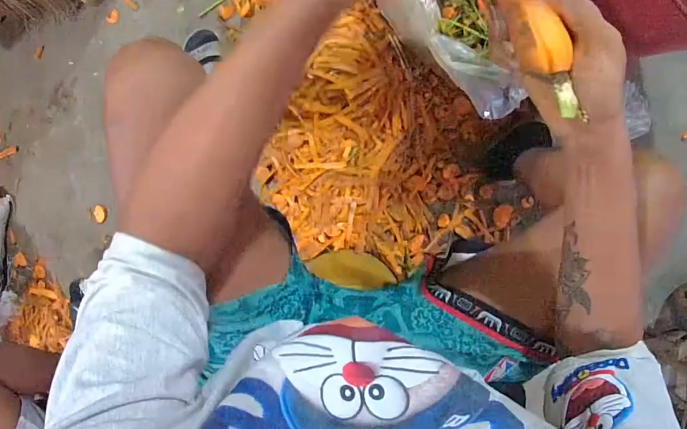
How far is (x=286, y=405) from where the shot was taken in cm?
25.1

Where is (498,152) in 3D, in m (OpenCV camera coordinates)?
(0.333, -0.132, 0.821)

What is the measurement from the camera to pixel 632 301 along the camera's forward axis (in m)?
0.274

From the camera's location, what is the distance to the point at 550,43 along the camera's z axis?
206mm

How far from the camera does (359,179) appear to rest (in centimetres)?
81.8

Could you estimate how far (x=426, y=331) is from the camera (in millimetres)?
440

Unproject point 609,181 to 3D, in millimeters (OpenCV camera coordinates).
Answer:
(194, -22, 250)

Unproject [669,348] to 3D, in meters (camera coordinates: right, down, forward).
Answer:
(0.855, 0.381, 0.779)

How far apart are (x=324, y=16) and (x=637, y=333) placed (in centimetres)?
36.2

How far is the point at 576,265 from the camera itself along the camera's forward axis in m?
0.301

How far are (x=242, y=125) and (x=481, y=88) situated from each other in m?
0.393

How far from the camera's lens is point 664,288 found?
90.8 cm

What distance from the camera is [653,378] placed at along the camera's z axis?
0.257 m

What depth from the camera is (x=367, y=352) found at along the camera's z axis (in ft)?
0.991

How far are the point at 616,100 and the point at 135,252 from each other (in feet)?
1.103
